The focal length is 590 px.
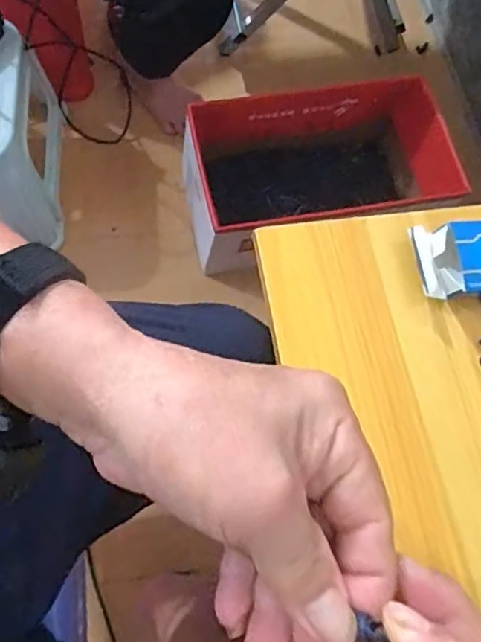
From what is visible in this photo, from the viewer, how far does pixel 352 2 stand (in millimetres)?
1208

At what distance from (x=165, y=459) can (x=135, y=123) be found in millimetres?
935

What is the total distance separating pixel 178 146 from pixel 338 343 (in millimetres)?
668

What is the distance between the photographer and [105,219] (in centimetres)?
102.3

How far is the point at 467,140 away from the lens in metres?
1.142

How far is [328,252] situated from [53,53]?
2.211 feet

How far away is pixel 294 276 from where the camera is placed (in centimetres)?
48.4

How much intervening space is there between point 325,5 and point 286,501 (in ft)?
4.205

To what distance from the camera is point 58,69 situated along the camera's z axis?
93.8 cm

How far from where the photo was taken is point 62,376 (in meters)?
0.212

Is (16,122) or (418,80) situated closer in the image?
(16,122)

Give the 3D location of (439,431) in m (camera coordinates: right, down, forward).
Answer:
(0.140, 0.072, 0.465)

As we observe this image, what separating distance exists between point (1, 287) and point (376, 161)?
2.874 ft

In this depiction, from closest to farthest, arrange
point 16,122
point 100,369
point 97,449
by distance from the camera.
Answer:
point 100,369 → point 97,449 → point 16,122

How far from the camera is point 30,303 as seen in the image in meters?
0.218

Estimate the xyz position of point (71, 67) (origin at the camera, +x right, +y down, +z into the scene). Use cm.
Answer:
(-30.4, -45.7, 96.5)

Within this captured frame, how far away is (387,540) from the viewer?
8.86 inches

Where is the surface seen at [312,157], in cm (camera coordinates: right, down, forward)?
(12.3, -28.6, 99.2)

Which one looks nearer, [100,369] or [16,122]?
[100,369]

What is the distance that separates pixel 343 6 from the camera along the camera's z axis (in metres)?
1.216

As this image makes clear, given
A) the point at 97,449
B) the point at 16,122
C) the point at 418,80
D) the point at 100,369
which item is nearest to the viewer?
the point at 100,369

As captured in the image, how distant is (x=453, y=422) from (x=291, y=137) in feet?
2.048
